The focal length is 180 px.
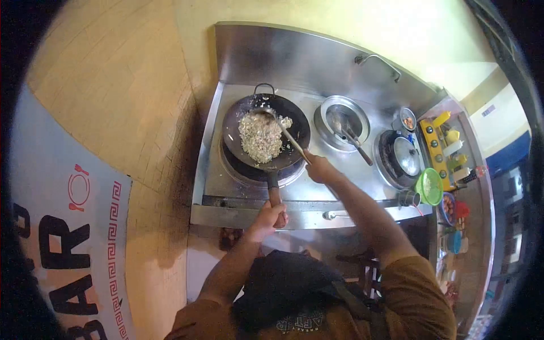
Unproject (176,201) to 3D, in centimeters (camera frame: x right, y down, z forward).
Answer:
(-59.9, 20.3, 91.2)

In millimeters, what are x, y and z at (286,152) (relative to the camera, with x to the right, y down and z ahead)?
(40, -65, 746)

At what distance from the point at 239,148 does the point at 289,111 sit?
0.923 ft

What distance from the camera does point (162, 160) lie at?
0.720 metres

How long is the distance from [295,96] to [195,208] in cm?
75.2

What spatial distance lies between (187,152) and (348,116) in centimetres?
104.1

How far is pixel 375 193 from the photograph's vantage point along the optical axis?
79.5cm

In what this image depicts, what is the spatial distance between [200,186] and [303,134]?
1.526ft

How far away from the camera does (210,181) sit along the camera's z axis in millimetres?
666

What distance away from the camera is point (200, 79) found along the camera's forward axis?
920mm

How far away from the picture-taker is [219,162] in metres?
0.711

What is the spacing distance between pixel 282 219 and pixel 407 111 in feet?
3.534

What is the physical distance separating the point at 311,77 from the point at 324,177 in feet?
2.521

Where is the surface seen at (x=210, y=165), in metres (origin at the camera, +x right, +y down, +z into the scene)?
(-0.276, -0.012, 0.693)

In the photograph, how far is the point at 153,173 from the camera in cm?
64.4

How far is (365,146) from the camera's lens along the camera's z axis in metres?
0.888

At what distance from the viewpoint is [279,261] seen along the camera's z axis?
65.9cm

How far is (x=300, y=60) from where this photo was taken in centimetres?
93.7
